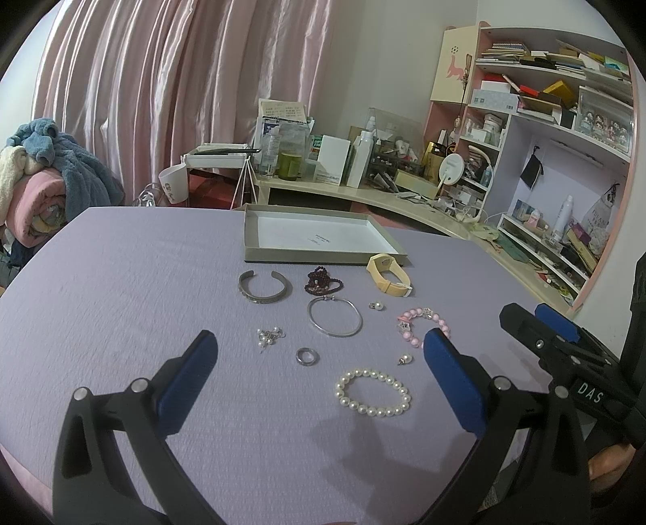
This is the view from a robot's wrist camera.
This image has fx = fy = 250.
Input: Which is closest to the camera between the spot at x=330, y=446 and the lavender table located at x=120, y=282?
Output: the spot at x=330, y=446
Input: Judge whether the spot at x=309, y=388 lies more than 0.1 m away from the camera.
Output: yes
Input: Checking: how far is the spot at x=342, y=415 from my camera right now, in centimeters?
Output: 20.1 cm
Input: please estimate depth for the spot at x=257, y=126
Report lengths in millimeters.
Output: 835 mm
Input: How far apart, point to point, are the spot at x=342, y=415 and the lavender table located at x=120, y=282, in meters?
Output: 0.334 m
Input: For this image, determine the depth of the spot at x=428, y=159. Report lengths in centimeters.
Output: 117.5 cm
